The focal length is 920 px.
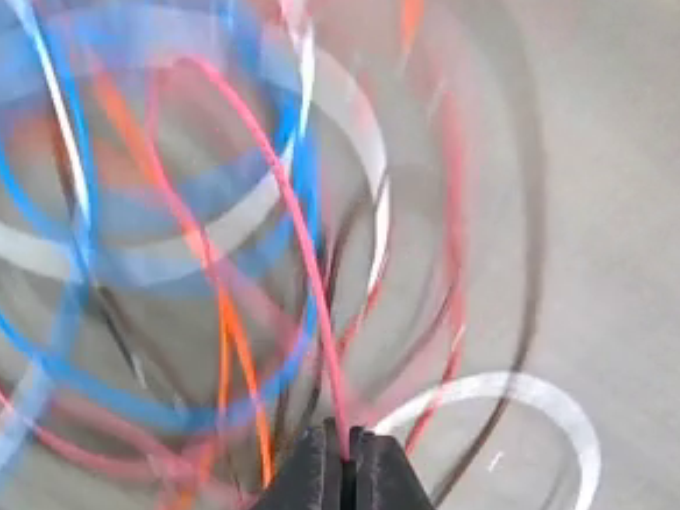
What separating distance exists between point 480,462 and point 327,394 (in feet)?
0.16

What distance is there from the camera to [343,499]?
10.9cm

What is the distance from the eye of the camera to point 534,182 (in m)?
0.27

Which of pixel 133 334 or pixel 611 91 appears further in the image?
pixel 611 91

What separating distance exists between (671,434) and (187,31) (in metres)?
0.18

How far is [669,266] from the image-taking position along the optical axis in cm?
27.5

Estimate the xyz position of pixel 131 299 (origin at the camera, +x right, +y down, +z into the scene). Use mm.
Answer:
(-56, 12, 248)

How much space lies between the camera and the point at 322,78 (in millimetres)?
264

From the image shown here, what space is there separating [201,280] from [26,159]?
5.5 cm

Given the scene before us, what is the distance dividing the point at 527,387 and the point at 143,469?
0.11 meters

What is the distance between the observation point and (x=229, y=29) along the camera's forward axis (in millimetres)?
261

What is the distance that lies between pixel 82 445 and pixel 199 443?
30mm

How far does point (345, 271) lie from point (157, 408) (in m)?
0.06

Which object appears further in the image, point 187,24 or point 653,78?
point 653,78

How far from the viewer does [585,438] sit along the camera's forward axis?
0.26 metres

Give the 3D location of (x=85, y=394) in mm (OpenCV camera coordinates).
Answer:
(-68, 37, 242)

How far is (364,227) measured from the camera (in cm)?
26.1

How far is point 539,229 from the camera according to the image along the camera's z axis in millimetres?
270

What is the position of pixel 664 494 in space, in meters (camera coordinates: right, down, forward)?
(0.098, 0.072, 0.266)

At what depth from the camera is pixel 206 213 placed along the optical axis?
25.4 centimetres

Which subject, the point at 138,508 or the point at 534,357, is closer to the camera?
the point at 138,508
